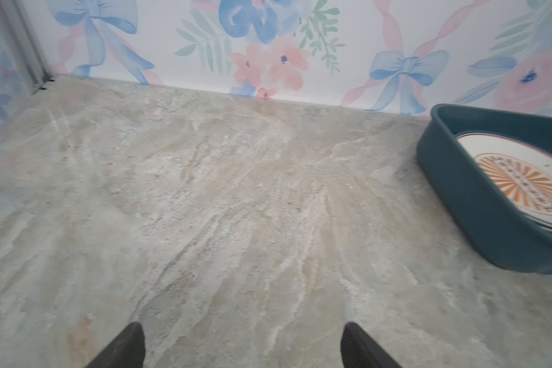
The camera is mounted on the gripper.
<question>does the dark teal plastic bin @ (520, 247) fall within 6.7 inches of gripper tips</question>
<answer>nope</answer>
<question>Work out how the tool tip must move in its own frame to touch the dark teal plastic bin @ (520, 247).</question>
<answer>11.1 inches to the right; 3.0 inches down; 5.5 inches forward</answer>
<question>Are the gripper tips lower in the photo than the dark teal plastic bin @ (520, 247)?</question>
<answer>yep</answer>
